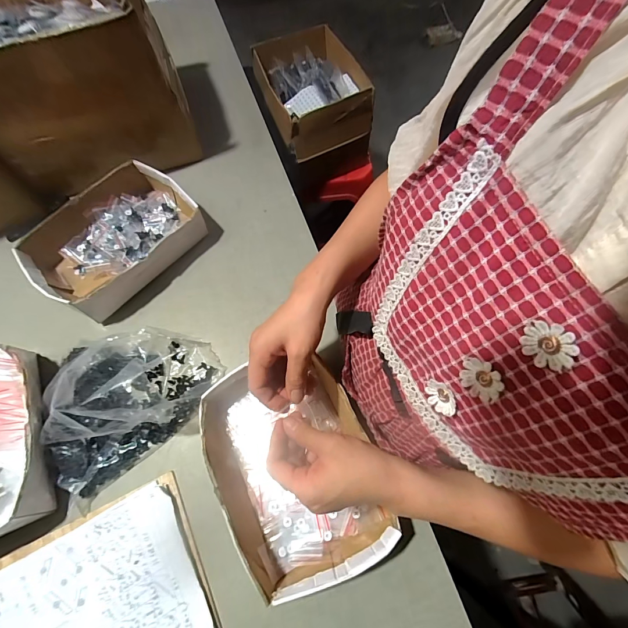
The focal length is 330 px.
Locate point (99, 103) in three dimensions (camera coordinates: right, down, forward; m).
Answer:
(-0.329, -0.322, 0.503)

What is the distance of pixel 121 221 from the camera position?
56.8cm

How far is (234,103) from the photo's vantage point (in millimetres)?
887

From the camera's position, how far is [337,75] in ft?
3.00

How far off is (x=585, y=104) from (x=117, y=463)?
22.03 inches

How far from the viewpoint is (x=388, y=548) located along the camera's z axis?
34.9cm

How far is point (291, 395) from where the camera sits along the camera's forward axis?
35.9 cm

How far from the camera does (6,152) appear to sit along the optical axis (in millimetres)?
539

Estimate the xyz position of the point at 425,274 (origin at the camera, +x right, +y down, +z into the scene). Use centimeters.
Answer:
(7.5, -2.7, 22.2)

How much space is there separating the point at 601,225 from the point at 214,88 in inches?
37.22

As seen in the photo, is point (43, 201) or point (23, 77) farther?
point (43, 201)

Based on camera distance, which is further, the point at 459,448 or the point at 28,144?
the point at 28,144

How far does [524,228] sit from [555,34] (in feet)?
0.30

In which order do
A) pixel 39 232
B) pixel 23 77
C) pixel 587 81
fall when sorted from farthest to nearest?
pixel 39 232 → pixel 23 77 → pixel 587 81

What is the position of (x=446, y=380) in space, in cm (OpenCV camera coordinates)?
(9.3, 4.6, 22.9)

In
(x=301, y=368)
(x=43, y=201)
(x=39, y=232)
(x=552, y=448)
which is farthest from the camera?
(x=43, y=201)

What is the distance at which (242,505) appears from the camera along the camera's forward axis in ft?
1.30

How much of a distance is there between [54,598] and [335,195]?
3.490 ft

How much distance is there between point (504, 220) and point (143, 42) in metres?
0.55

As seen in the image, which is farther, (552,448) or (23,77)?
(23,77)

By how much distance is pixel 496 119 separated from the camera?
0.582 feet

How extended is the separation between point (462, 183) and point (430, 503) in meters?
0.27

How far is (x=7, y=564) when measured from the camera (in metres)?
0.40
